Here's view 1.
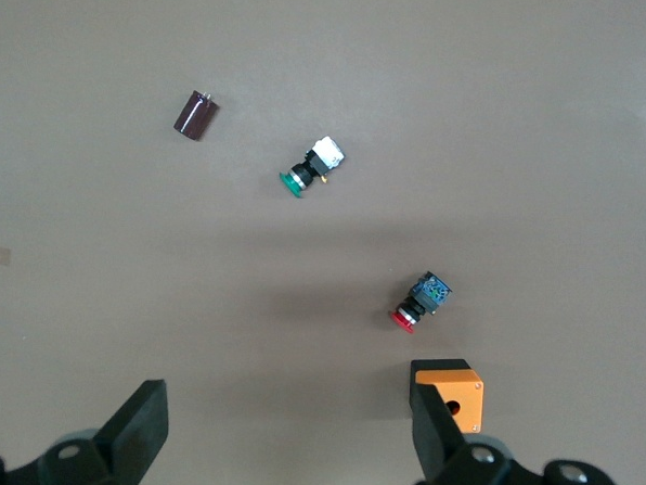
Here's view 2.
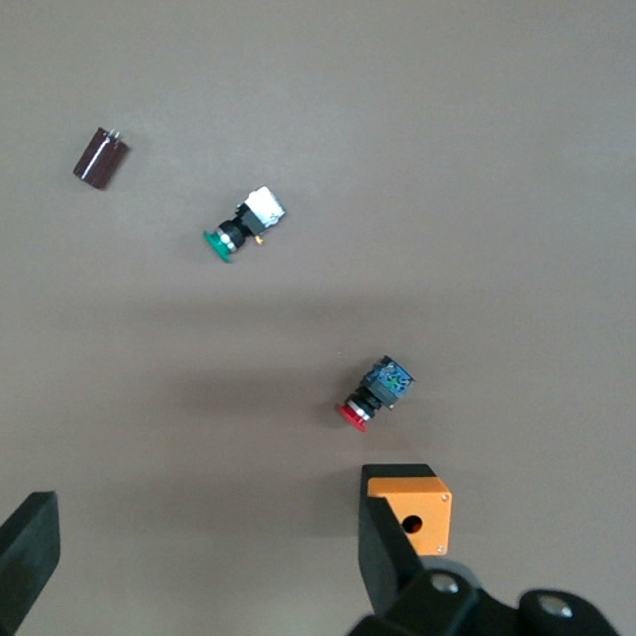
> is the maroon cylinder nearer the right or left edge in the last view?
left
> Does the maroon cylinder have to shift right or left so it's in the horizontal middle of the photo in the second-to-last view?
right
